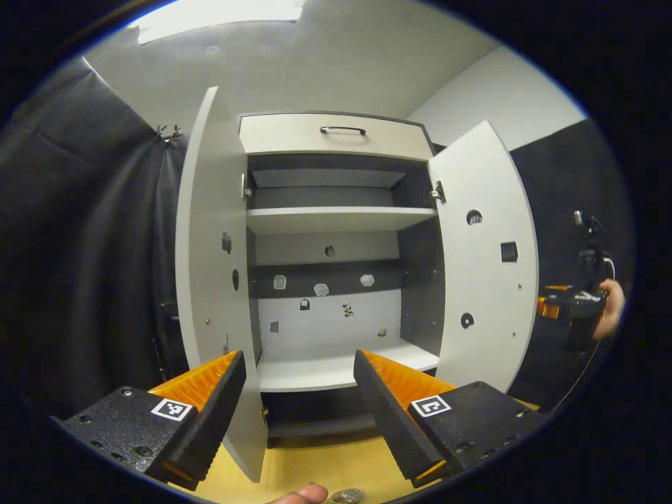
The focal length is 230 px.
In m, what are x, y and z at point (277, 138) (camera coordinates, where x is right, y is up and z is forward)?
(-0.126, 0.306, 0.451)

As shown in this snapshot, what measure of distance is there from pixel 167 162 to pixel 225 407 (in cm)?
106.2

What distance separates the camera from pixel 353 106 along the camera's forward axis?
186.9cm

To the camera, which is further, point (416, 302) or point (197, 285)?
point (416, 302)

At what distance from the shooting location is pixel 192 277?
16.5 centimetres

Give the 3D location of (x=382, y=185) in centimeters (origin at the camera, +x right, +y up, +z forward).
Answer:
(17.2, 26.4, 75.4)

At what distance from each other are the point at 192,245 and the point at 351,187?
65.9 cm

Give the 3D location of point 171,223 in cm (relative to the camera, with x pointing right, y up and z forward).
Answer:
(-61.8, 12.8, 67.5)

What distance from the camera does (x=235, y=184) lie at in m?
0.34

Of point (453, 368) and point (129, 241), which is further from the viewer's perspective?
point (129, 241)

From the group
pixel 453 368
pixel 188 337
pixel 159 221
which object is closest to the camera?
pixel 188 337

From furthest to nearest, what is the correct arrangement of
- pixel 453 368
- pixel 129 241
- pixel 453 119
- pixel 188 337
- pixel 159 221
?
pixel 453 119 > pixel 159 221 > pixel 129 241 > pixel 453 368 > pixel 188 337

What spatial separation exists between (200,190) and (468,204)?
0.47 metres

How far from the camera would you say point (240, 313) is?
12.70 inches

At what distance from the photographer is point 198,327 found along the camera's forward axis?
0.16 metres

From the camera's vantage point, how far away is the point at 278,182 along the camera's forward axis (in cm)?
65.1

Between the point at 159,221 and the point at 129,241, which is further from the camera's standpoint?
the point at 159,221

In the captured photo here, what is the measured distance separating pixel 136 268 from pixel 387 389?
0.80m

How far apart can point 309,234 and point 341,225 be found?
5.23 inches

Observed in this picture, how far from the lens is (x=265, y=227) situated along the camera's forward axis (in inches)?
22.28

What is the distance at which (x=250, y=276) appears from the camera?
0.53 m

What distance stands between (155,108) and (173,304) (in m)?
2.22

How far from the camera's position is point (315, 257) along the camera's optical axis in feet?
2.30
